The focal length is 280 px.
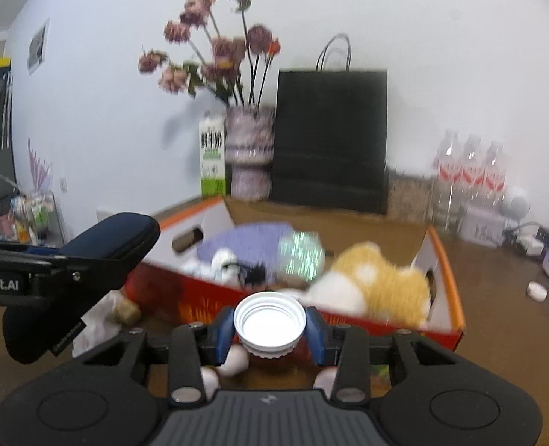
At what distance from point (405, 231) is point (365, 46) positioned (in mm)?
505

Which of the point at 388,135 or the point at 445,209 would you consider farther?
the point at 388,135

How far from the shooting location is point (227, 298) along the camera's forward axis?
0.700ft

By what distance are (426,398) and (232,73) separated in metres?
0.642

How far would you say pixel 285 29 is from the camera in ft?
2.072

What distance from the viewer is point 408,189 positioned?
551mm

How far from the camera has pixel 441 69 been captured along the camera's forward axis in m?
0.515

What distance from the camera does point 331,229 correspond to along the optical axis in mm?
408

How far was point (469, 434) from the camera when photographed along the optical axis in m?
0.032

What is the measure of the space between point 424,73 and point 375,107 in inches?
7.91

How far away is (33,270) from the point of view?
8.5 cm

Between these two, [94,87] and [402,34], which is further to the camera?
[94,87]

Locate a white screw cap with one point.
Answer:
[269, 319]

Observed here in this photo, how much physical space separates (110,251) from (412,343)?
0.167 metres

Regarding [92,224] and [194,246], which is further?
[92,224]

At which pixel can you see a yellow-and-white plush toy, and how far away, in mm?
[378, 280], 232 mm

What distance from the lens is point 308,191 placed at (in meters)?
0.640

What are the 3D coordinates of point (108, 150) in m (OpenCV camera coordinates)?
(-0.726, -0.337, 1.053)

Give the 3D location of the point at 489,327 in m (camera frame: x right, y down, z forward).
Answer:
(0.262, 0.118, 0.246)

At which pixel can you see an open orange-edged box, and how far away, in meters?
[430, 260], 0.293 meters
